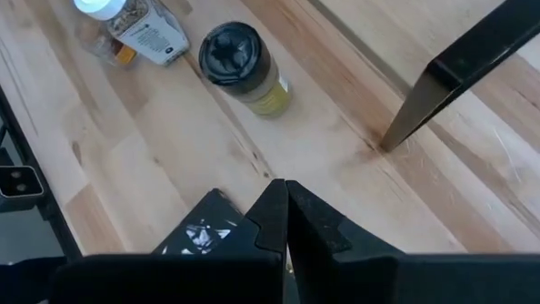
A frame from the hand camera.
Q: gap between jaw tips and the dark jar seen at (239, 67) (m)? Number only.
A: 0.102
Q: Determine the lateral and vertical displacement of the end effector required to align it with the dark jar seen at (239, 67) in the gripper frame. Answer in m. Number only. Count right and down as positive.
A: (-0.022, -0.034)
